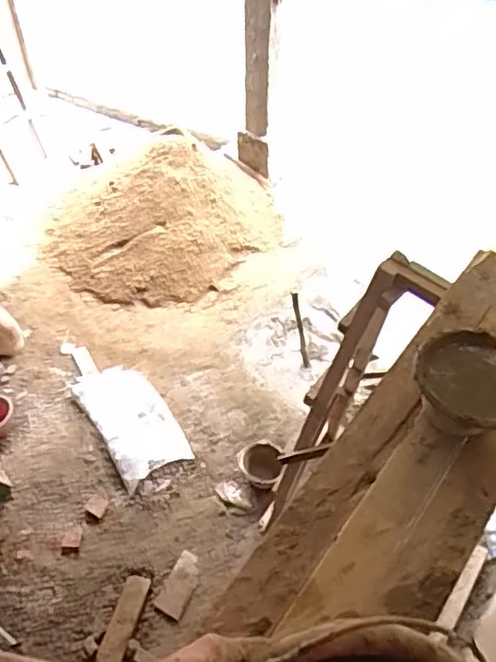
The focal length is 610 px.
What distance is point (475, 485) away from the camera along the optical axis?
139.4 centimetres

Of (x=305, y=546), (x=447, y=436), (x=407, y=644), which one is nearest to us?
(x=407, y=644)

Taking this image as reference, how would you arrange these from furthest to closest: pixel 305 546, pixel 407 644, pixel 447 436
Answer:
pixel 447 436 > pixel 305 546 > pixel 407 644

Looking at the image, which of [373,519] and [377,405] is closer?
[373,519]

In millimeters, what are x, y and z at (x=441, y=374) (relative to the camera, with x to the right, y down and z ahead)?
(431, 95, 1415)

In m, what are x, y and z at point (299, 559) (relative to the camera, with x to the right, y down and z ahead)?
(0.105, 0.475, 1.328)

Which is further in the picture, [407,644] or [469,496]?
[469,496]

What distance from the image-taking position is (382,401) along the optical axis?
5.034 ft

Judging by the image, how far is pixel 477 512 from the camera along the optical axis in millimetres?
1365

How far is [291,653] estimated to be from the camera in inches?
15.91

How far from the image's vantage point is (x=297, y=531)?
1.354 metres

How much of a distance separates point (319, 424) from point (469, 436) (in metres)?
1.067

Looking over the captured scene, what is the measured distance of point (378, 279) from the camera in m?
1.924

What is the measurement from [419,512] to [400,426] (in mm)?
202

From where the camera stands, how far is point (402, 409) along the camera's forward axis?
1.517 meters

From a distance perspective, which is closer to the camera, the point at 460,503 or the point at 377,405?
the point at 460,503

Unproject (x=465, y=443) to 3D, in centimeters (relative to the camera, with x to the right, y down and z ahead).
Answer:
(49.4, 25.5, 145.9)

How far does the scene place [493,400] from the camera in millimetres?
1393

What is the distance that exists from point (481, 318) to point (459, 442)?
40.4 cm

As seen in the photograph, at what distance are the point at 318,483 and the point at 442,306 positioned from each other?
66.5 centimetres

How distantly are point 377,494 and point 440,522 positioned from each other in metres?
0.138

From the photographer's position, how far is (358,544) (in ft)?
4.431

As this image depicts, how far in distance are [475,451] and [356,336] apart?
76.6 centimetres
